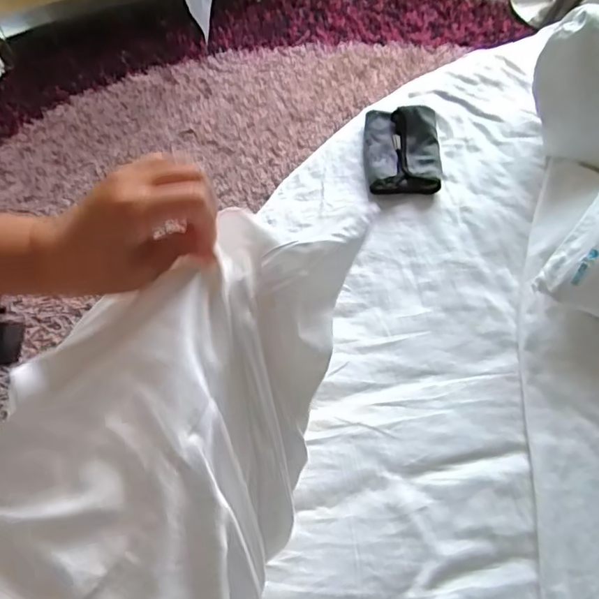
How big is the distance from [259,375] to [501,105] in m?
0.725

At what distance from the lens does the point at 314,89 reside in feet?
4.983

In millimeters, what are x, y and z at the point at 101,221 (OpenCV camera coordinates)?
(-112, -44, 296)

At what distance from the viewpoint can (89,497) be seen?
0.264 m

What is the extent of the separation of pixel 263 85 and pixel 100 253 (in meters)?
1.342

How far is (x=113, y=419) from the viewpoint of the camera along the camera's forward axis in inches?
11.11

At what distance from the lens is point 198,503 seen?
0.274 m

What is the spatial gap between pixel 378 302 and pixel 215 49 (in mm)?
1213

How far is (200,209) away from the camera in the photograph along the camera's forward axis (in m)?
0.308

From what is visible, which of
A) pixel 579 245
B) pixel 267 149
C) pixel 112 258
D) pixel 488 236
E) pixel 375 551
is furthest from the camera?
pixel 267 149

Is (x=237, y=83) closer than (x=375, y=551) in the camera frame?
No

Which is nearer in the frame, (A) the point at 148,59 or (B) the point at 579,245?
(B) the point at 579,245

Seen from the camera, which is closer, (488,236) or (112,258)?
(112,258)

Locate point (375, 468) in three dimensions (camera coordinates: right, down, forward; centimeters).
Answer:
(8.6, 19.0, 58.7)

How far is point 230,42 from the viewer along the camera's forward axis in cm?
159.1

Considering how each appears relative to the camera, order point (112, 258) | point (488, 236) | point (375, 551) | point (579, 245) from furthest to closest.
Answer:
point (488, 236) → point (579, 245) → point (375, 551) → point (112, 258)

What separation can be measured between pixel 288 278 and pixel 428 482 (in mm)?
363

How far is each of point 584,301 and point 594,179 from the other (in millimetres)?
208

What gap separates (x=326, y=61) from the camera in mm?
1593

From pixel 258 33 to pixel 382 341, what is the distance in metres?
1.369

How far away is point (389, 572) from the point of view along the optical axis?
0.543 meters

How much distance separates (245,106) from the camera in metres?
1.482

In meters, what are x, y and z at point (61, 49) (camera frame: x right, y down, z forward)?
(-0.657, -0.690, 1.443)
